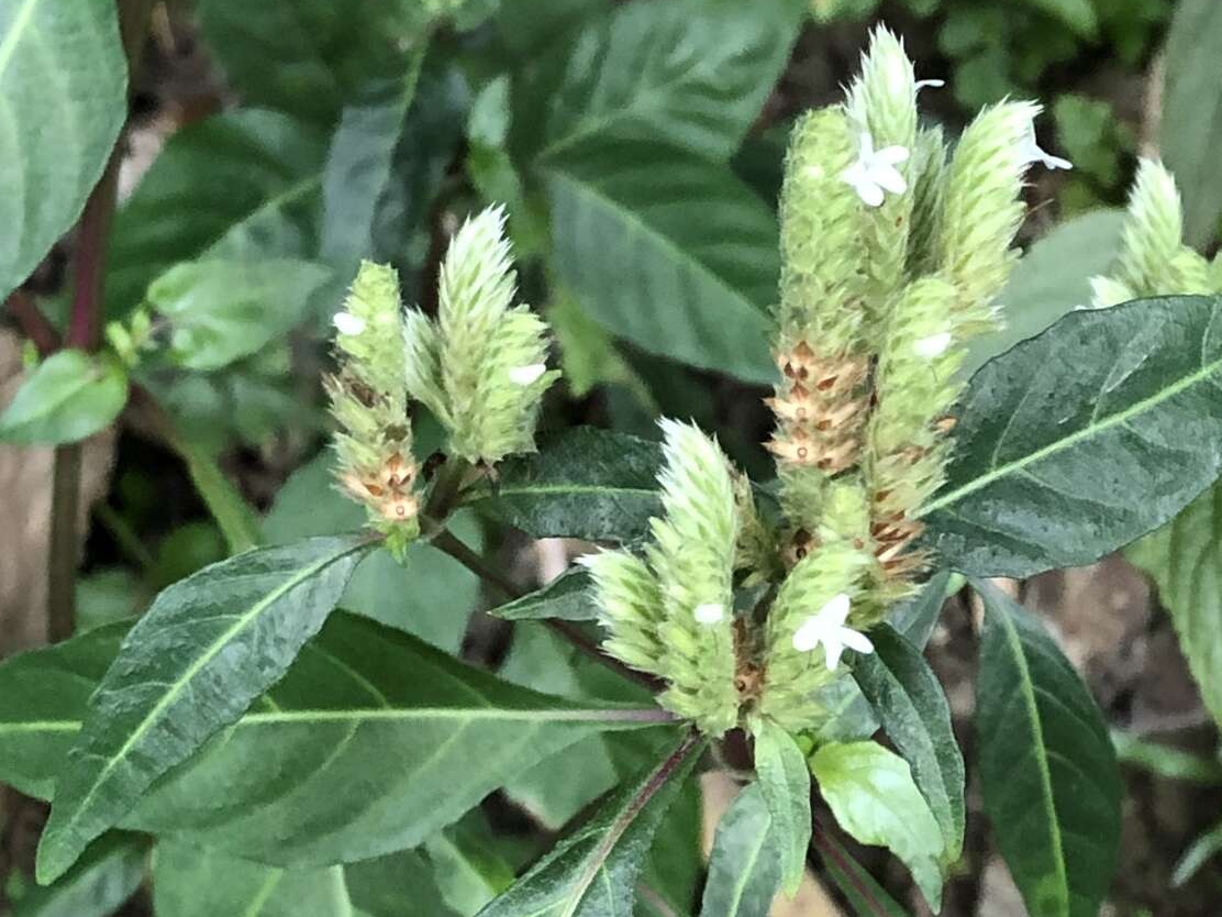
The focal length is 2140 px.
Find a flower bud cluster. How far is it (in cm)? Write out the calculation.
Location: (436, 374)
Endpoints: (369, 514), (500, 207)
Apparent span = √((500 - 369)² + (514 - 207)²) = 334 px
Real span ≈ 4.0 cm
Distance = focal length × real span / apparent span = 2140 × 4.0 / 334 = 25.6 cm
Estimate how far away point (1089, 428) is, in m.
0.260
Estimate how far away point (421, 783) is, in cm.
29.8
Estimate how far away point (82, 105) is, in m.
0.307
